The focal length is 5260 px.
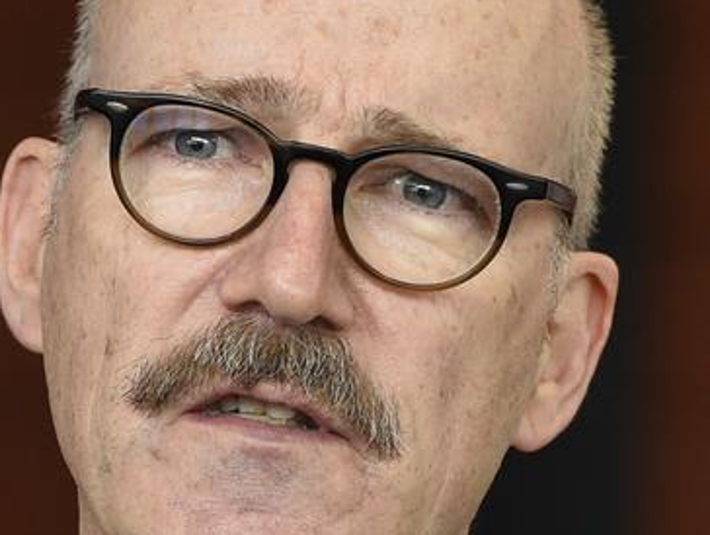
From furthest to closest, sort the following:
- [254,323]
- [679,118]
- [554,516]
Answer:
[679,118] > [554,516] > [254,323]

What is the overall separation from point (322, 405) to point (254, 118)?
28 centimetres

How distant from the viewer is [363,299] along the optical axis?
4602 mm

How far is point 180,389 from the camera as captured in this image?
180 inches

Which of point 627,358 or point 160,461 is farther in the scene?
point 627,358

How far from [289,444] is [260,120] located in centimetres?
30

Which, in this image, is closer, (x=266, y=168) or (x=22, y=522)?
(x=266, y=168)

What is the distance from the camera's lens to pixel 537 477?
30.4 feet

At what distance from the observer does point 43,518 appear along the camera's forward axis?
472 inches

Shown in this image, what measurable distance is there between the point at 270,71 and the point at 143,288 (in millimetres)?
223

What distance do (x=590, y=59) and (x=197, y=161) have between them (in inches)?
25.4

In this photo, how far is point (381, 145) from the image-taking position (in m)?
4.65

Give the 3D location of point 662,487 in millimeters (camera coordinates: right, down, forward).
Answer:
(669, 478, 11452)

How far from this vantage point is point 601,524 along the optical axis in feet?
31.1

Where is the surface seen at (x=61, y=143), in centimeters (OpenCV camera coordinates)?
(-28, -12, 510)

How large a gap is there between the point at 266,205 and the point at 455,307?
25cm

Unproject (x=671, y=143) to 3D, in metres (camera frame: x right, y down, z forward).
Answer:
(0.69, -0.27, 11.45)

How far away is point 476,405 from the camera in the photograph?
481 centimetres

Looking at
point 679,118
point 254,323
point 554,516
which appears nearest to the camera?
point 254,323

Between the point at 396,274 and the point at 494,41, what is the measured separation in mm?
303

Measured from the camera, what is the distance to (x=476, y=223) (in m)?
4.79

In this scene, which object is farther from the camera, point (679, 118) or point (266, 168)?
point (679, 118)

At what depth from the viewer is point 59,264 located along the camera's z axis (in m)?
4.91
